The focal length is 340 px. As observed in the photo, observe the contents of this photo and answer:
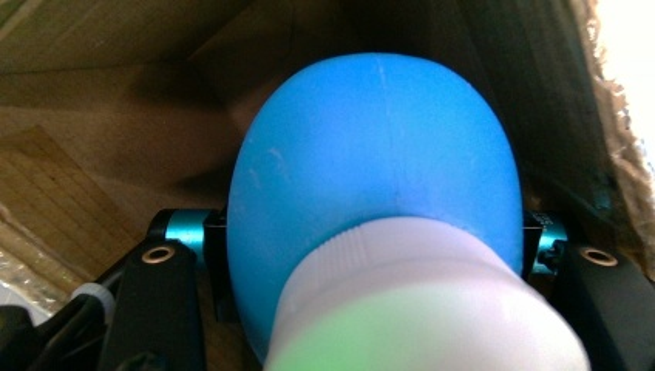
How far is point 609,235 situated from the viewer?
0.224ft

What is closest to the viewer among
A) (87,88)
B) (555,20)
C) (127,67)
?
(555,20)

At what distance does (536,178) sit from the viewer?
7.9 centimetres

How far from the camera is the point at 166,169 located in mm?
108

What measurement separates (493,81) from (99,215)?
0.10 meters

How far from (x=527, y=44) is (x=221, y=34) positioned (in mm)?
174

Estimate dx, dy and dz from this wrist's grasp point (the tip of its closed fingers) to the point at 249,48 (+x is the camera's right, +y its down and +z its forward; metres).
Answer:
(-0.055, -0.087, 0.082)

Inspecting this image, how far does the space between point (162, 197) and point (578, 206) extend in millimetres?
99

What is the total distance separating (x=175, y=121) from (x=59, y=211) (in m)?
0.07

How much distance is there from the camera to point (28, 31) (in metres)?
0.06

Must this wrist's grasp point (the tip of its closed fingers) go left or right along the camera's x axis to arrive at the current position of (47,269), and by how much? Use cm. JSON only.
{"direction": "left", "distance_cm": 5.8}

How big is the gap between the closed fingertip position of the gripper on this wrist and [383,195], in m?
0.04

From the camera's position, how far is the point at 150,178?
0.290 ft

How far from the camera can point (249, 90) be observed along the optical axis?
8.01 inches

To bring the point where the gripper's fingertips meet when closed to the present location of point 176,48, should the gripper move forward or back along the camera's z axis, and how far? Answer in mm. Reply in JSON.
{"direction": "forward", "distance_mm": 40}

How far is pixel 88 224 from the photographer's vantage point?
0.07 meters

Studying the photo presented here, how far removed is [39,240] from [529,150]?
0.10 meters

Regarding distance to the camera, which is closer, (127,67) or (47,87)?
(47,87)

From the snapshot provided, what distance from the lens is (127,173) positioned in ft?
0.29

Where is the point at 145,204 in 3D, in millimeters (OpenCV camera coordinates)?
(-43, 5, 79)

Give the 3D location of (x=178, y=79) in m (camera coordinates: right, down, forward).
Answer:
(-0.072, -0.051, 0.162)

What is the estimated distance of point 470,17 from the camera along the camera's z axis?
0.07m

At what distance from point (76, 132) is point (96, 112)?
1.4 centimetres

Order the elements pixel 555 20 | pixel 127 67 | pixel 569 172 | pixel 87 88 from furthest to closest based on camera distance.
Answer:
pixel 127 67, pixel 87 88, pixel 569 172, pixel 555 20

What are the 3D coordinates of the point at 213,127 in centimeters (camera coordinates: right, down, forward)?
(-5.7, -2.9, 16.9)

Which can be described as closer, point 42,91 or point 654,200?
point 654,200

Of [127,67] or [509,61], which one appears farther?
[127,67]
